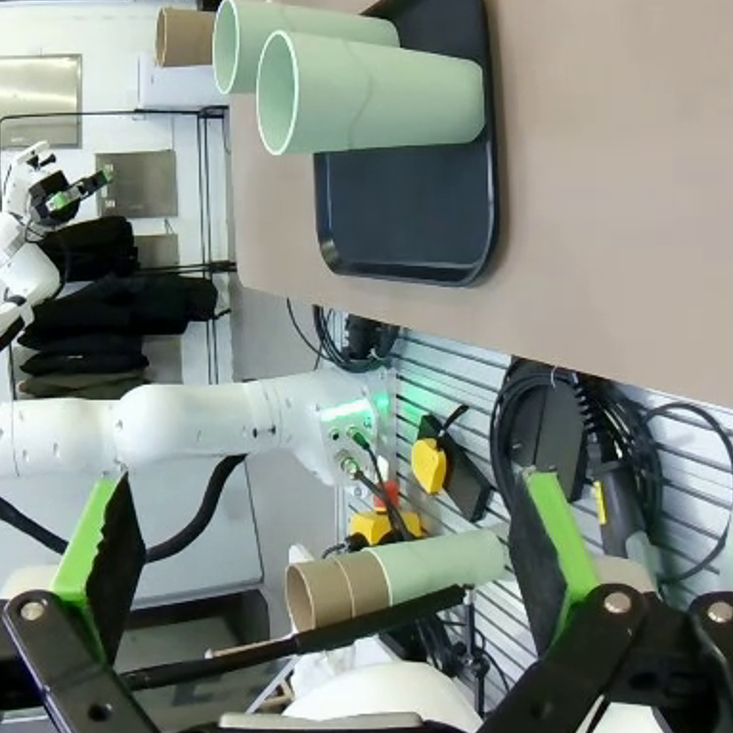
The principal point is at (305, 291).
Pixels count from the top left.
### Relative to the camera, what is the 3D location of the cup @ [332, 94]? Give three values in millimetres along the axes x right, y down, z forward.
15, -132, 440

